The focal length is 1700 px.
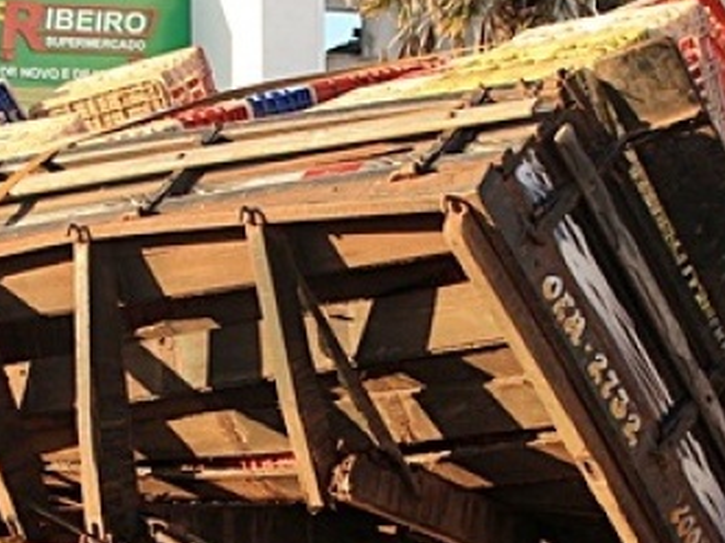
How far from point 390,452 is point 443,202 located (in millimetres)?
926

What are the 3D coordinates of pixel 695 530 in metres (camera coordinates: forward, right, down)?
(4.64, 0.91, 0.71)

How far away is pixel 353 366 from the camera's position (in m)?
4.75

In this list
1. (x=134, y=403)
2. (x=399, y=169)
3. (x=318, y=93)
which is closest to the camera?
(x=399, y=169)

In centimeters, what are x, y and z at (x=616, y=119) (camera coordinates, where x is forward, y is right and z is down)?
(462, 68, -40)

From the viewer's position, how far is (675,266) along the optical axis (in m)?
4.83

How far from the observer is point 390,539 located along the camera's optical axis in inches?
214

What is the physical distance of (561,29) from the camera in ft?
19.3

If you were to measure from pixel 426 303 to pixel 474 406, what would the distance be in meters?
0.38

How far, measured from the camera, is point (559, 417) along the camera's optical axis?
4388mm

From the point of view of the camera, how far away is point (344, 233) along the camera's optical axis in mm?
4418

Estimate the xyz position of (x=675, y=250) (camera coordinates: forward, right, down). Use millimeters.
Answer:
(4846, 880, -56)

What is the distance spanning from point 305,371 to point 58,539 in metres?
1.25

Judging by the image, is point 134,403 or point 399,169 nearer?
point 399,169

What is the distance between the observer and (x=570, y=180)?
14.5ft

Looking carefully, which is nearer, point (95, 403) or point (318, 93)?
point (95, 403)

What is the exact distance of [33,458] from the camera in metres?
5.35

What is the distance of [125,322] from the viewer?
5144 millimetres

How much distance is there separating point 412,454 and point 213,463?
0.77 metres

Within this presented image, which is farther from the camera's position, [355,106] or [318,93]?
[318,93]

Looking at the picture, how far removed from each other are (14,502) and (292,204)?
1.51 m

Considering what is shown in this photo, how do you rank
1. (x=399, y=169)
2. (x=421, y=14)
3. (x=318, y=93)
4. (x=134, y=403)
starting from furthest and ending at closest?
(x=421, y=14) > (x=318, y=93) > (x=134, y=403) > (x=399, y=169)

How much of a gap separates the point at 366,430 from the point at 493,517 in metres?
0.69
